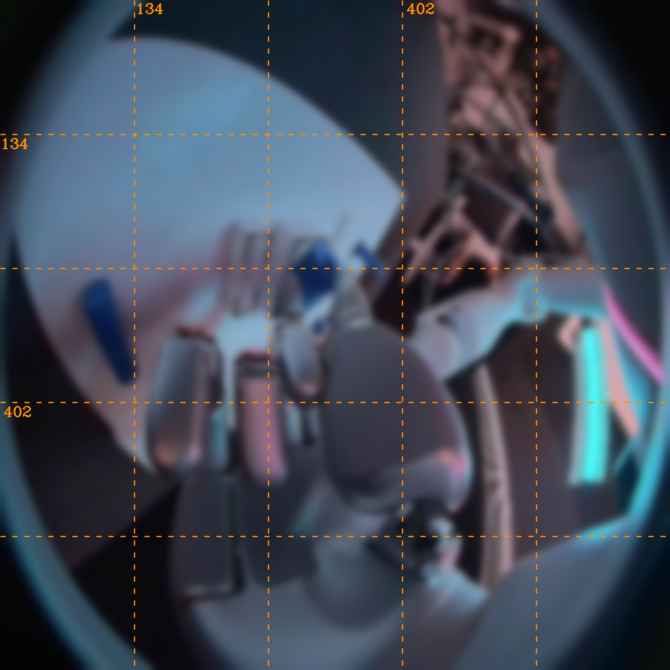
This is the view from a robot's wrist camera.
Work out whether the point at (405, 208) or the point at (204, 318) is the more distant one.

point at (405, 208)

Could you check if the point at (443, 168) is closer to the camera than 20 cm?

Nope.

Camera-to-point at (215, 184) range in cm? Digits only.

6.9

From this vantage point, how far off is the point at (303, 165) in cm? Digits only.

10.0

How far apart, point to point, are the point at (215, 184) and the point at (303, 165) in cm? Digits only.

5.7

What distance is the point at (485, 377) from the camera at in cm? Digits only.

230.9

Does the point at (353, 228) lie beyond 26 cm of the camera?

Nope.

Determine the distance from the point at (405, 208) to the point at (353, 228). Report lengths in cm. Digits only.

19.6

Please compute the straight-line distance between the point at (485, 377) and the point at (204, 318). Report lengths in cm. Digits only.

336.4

